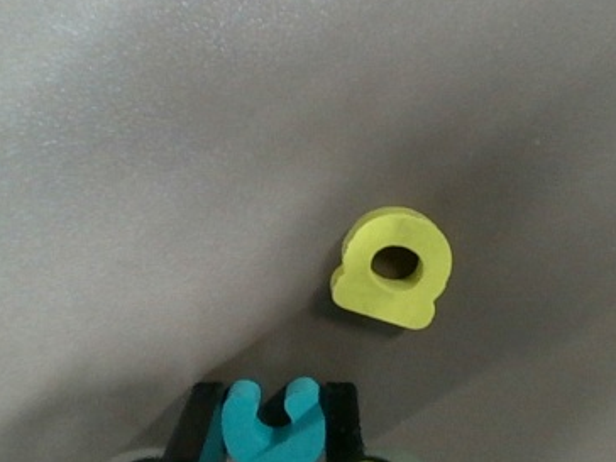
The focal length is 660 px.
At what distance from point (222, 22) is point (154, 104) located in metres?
0.024

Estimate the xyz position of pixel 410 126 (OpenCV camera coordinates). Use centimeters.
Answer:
(2.4, -2.4, 14.9)

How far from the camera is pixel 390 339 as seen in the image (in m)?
0.162

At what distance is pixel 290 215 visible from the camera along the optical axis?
0.501 ft

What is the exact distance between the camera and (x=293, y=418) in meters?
0.158

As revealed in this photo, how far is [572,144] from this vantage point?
0.501 feet

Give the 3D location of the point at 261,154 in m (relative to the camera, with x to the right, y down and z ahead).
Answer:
(-0.011, -0.017, 0.149)

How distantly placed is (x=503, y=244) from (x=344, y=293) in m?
0.041

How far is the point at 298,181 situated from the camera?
0.151 meters

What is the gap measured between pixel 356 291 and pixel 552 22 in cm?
7.6

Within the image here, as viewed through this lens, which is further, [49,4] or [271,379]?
[271,379]

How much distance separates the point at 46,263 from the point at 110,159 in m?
0.029

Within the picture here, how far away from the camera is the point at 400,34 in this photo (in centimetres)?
14.4

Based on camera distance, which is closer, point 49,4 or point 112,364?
point 49,4

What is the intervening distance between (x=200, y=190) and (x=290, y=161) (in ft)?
0.071

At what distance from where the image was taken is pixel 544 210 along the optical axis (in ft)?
0.512

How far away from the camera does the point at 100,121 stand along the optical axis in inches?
5.71

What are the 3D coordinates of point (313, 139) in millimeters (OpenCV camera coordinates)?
(1, -21, 149)

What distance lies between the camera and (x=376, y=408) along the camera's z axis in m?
0.166

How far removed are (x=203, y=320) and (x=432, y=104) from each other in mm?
74
